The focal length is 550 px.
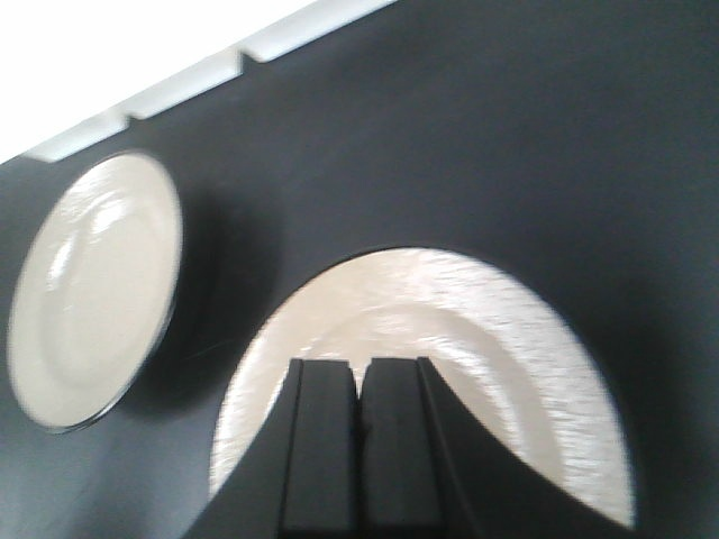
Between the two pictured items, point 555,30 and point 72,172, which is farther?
point 72,172

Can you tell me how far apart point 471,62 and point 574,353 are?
0.21 metres

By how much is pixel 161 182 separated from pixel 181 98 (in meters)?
0.17

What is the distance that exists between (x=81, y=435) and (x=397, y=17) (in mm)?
413

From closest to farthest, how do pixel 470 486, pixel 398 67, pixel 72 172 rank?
pixel 470 486 < pixel 398 67 < pixel 72 172

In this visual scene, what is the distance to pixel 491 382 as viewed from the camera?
25.1cm

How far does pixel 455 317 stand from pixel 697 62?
0.18 metres

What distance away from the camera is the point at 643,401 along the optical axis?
0.828ft

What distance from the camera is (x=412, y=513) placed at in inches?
2.88

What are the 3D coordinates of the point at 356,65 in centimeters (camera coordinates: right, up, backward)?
(-0.2, 13.8, -41.2)

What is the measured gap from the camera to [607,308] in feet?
0.89

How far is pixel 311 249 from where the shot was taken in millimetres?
385

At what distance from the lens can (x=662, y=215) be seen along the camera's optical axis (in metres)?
0.27

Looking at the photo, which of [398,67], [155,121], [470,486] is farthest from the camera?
[155,121]

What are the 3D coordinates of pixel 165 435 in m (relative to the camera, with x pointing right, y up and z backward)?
(-0.140, -0.132, -0.409)

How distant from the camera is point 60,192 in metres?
0.60

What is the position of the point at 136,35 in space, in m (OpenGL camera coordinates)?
(-0.208, 0.204, -0.526)

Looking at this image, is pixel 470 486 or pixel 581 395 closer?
pixel 470 486

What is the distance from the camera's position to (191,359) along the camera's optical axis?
1.369ft

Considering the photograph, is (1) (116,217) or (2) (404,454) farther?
(1) (116,217)

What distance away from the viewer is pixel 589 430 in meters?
0.22

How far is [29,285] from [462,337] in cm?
37.9

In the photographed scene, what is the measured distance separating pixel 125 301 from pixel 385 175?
21.0cm
